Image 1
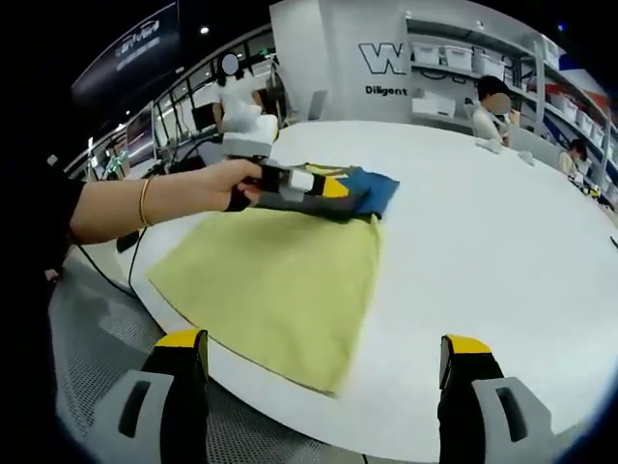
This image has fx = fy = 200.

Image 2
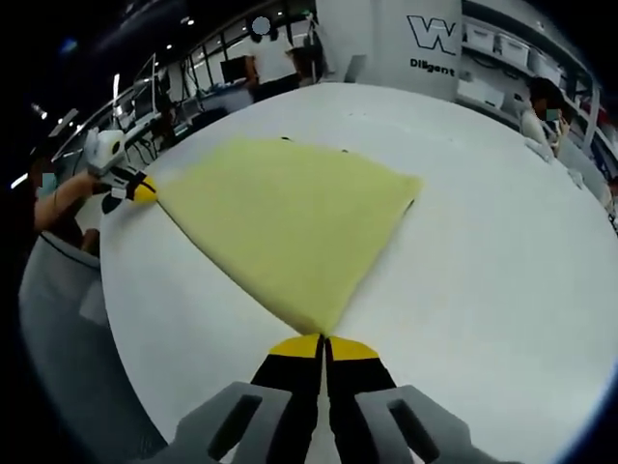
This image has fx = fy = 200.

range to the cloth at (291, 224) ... 0.191 meters
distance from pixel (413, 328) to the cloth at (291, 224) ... 0.139 meters
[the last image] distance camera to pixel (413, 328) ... 0.126 meters
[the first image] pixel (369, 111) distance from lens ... 2.189 meters
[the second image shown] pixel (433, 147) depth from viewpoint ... 0.293 meters
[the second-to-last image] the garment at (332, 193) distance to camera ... 0.274 meters
